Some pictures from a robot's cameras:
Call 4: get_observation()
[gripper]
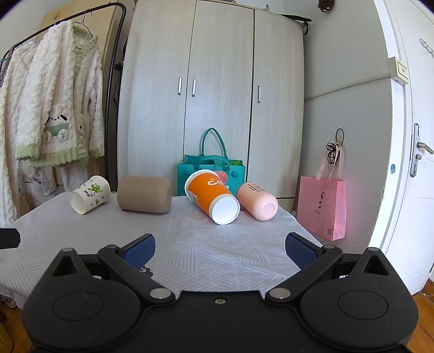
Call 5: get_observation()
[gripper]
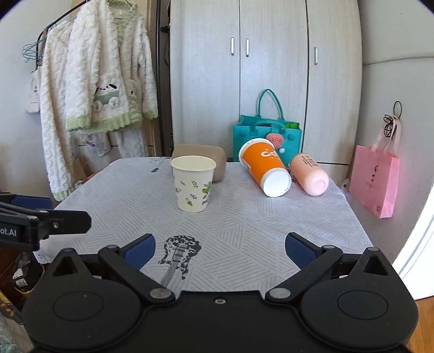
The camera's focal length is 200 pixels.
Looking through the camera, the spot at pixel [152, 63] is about 0.856 m away.
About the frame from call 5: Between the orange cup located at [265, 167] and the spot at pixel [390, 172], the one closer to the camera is the orange cup located at [265, 167].
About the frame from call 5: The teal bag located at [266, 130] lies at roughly 0.793 m from the camera.
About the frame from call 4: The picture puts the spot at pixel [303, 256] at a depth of 0.100 m.
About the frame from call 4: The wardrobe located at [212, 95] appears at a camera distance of 0.957 m.
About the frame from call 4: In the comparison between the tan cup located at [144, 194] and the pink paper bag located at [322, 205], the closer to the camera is the tan cup.
